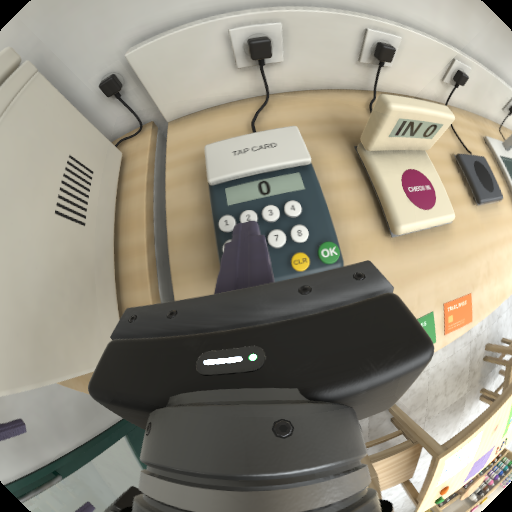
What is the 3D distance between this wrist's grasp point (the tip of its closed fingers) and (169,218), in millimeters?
177

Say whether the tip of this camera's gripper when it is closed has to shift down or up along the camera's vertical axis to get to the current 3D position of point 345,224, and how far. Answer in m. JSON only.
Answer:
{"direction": "up", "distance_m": 0.025}

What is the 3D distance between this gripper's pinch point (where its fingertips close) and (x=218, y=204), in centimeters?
9.3

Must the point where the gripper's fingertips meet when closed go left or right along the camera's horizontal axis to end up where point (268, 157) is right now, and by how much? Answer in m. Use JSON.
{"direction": "right", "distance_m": 0.023}

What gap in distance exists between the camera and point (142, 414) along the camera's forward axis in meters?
0.043

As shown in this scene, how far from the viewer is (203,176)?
307mm

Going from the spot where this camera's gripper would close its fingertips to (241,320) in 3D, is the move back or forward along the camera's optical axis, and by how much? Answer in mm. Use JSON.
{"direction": "back", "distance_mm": 121}

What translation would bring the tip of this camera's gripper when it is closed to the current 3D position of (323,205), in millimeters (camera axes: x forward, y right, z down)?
(56, 91, -43)

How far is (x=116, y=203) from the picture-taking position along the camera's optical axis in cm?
32.2

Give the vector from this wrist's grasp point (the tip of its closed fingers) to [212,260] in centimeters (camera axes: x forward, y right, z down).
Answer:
(9.5, -5.3, 2.6)

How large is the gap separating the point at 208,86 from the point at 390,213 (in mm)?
379

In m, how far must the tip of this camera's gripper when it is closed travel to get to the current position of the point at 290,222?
0.076

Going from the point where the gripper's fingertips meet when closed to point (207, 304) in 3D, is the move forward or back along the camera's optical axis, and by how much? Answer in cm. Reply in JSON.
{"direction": "back", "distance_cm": 11.1}

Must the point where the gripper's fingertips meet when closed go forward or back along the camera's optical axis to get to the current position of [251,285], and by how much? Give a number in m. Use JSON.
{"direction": "back", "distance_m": 0.089}

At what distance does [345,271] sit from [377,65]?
0.485 metres

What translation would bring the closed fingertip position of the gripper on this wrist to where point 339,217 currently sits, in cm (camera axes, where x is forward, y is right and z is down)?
(8.6, 12.5, -3.5)

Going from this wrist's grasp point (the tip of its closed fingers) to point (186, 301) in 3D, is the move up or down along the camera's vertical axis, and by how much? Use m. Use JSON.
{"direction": "down", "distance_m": 0.038}

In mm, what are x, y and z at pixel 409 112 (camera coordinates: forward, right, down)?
(161, 192, -180)

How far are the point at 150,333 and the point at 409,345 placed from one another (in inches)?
3.22

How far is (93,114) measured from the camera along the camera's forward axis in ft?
0.883
